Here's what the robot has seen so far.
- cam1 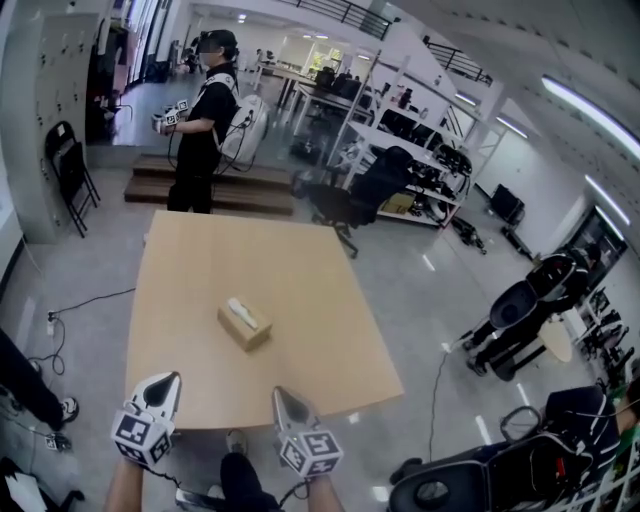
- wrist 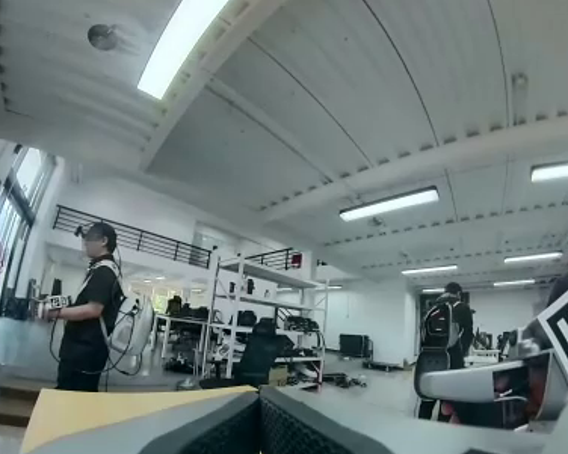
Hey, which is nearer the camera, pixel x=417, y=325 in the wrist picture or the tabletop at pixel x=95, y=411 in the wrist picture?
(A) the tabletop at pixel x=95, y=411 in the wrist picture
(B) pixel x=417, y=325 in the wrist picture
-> A
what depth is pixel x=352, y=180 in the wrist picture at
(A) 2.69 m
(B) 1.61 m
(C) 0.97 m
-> A
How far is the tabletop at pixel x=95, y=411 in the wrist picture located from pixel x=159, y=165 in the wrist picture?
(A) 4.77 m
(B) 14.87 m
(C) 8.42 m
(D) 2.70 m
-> D
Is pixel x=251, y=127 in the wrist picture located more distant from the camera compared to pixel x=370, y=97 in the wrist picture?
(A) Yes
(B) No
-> A
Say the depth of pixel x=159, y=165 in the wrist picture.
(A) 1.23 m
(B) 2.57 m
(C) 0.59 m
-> B
